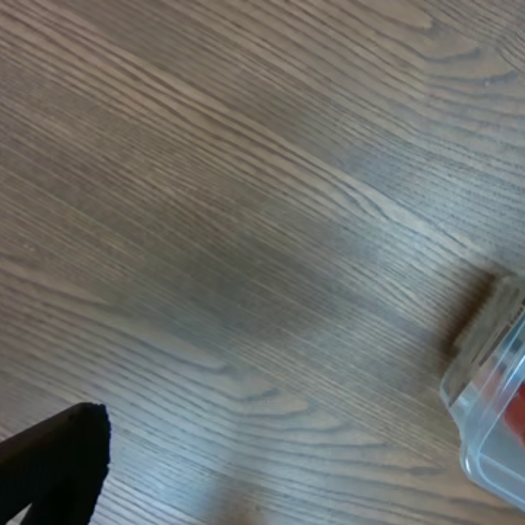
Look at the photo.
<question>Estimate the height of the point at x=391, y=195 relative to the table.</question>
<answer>0.0 inches</answer>
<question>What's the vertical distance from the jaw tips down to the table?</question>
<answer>9.7 inches</answer>
